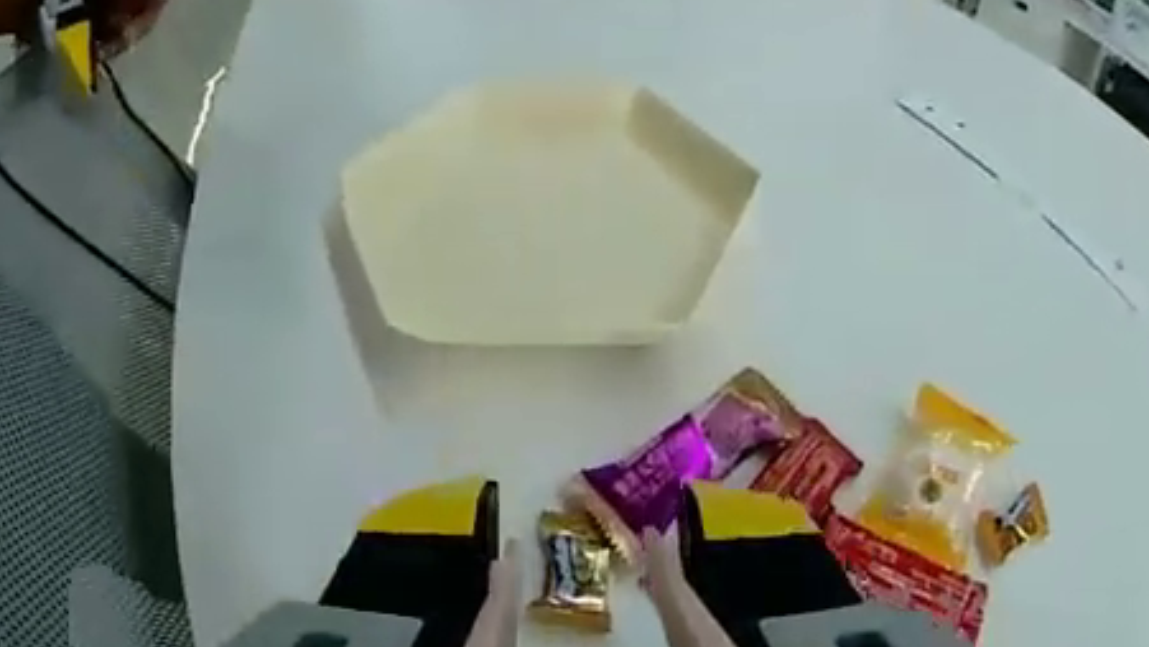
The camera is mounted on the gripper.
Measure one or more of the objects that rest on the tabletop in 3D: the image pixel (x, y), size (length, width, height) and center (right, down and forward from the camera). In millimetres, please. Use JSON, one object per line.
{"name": "yellow snack packet", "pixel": [923, 500], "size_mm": [64, 56, 23], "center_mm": [144, 69, 174]}
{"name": "beige hexagonal tray", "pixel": [505, 212], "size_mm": [201, 192, 26], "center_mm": [-16, -68, 279]}

